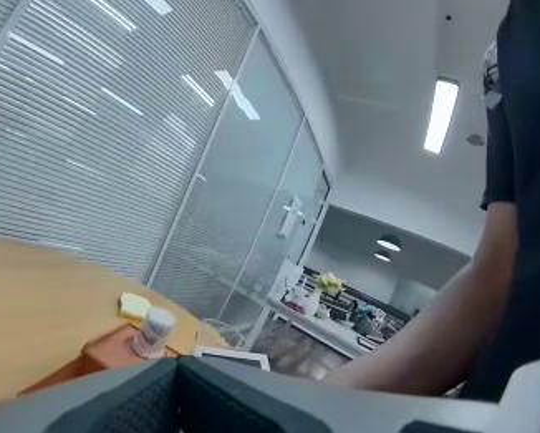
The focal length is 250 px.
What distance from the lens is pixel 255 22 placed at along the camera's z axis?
1.437 meters

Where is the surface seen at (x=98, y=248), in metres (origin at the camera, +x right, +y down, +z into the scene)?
(-0.756, 0.144, 0.935)

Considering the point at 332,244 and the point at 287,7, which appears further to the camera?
the point at 332,244

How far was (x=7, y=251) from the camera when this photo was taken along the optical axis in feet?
1.469

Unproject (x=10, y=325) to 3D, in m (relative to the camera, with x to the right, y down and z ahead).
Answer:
(-0.426, 0.198, 0.250)

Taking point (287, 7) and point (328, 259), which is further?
point (328, 259)

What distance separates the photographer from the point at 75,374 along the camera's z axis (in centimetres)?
25.0

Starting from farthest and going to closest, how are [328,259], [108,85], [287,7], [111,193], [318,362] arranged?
[328,259], [318,362], [287,7], [111,193], [108,85]

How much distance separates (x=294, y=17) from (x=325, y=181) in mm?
2326

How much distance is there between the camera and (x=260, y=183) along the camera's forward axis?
6.829ft

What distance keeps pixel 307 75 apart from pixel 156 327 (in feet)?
8.293

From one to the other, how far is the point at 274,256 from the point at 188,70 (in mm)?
2174

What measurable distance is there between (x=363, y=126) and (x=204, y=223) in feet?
10.340

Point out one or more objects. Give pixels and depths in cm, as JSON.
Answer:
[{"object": "box", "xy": [108, 347], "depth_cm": 30.0}]

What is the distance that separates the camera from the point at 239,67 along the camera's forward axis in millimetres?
1435

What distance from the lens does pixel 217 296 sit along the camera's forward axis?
2072 mm

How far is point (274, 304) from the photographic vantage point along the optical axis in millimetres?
1688

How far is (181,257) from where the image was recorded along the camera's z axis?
1.475 m
